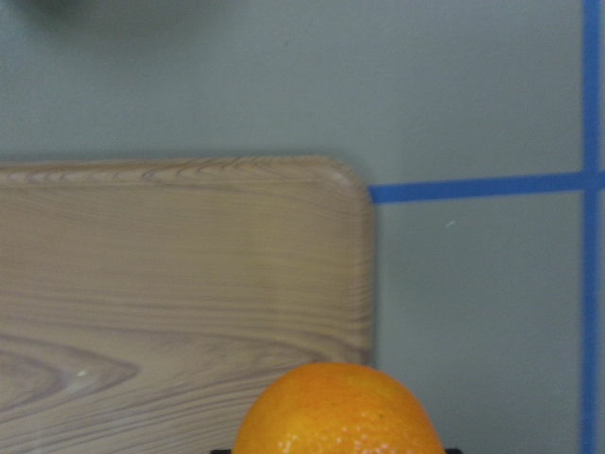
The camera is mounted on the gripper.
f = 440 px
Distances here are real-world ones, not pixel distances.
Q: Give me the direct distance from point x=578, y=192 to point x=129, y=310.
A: 10.3 inches
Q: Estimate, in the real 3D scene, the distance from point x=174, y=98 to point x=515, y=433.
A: 10.9 inches
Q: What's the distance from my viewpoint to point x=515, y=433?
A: 10.2 inches
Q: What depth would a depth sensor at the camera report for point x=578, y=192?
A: 9.9 inches
